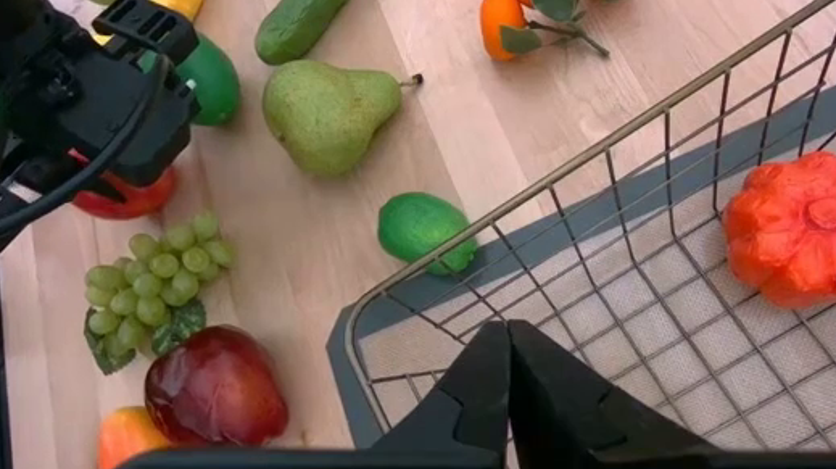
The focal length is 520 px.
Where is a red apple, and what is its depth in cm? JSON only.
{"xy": [213, 398], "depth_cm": 30.8}
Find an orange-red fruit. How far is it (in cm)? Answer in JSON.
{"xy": [500, 8], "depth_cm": 34.0}
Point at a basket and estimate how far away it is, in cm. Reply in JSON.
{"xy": [835, 376], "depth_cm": 27.7}
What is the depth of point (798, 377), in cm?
28.1
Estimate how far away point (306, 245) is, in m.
0.387
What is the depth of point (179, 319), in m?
0.387
